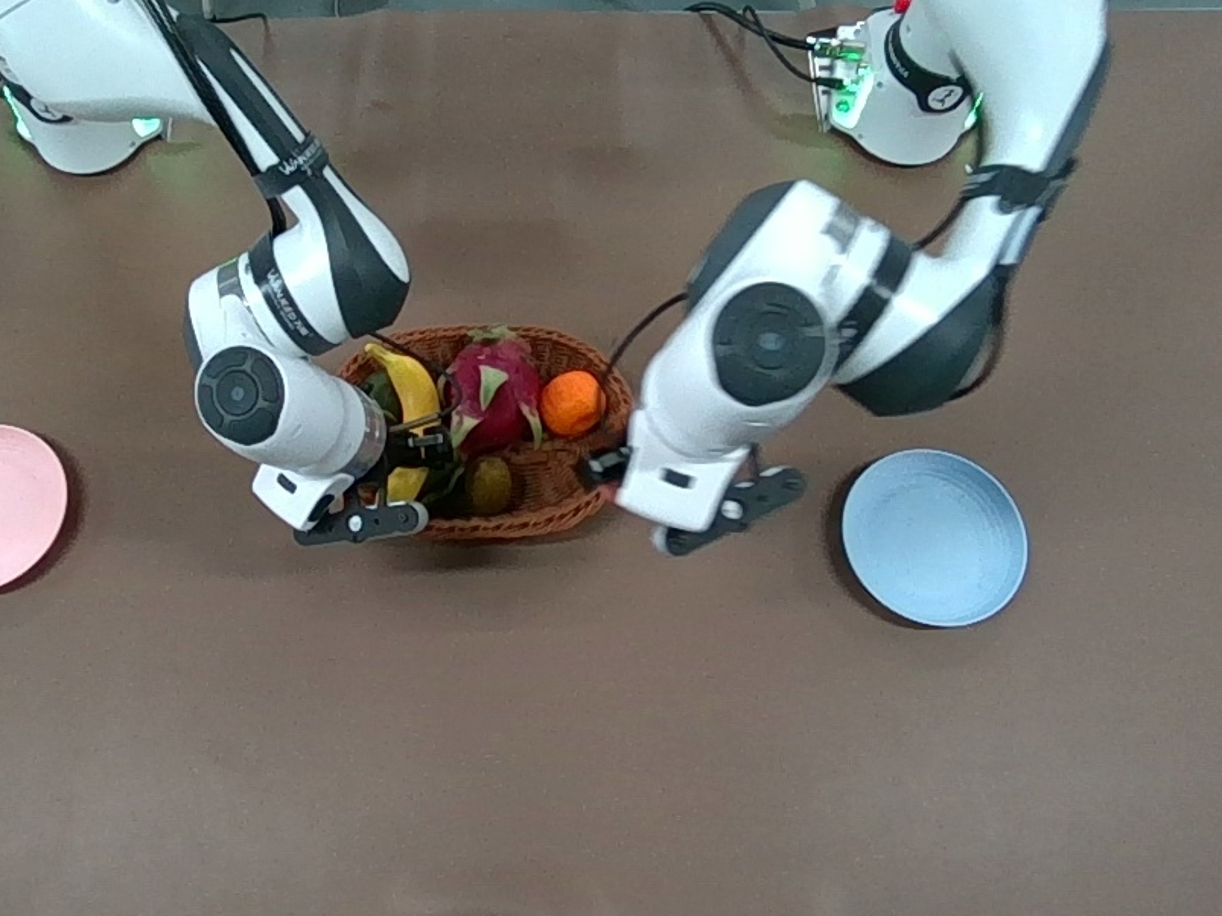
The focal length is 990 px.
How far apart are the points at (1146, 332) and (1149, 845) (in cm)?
58.9
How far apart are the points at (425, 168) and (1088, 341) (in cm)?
83.9
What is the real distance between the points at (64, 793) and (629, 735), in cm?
58.5
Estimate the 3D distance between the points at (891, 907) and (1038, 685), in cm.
28.4
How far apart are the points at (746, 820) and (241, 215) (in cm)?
93.5
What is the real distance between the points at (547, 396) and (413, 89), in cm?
52.1
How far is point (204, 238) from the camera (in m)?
1.263
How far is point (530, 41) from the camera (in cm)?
135.4
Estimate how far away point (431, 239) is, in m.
1.243
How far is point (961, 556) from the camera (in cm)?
109.2
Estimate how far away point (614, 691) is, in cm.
105.5
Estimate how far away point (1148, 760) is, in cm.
102.1
